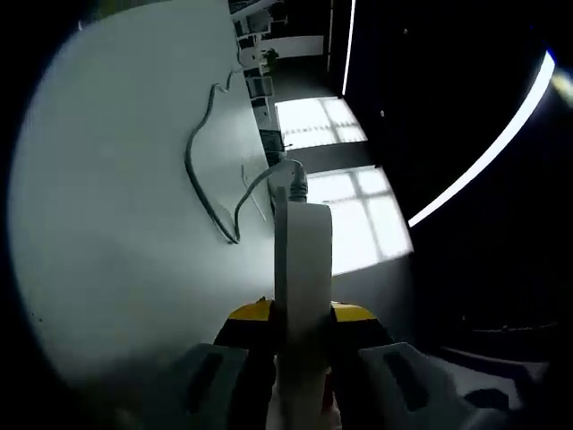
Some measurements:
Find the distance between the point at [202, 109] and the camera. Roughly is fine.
0.2 meters
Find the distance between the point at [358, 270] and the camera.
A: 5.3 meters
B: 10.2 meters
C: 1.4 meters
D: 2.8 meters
D
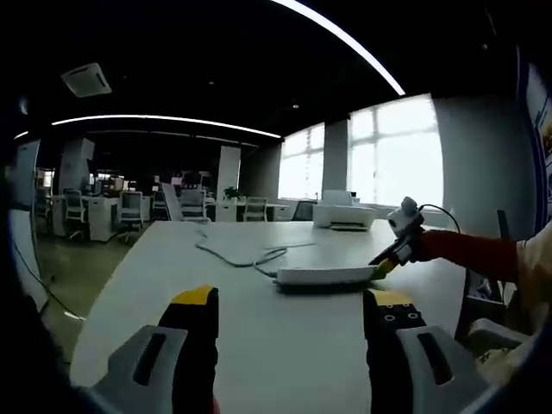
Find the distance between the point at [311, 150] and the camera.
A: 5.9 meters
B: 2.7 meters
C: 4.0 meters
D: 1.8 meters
C
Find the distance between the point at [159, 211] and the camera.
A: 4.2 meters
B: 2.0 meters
A
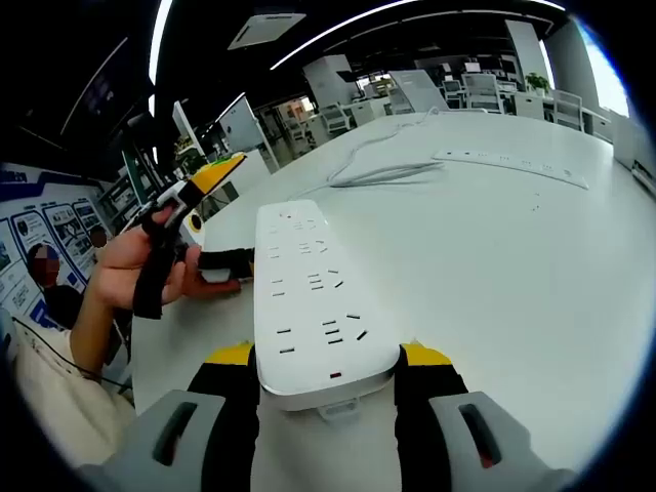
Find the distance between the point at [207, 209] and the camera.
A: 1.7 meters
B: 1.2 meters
A
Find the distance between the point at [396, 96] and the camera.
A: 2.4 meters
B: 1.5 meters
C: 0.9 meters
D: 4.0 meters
A
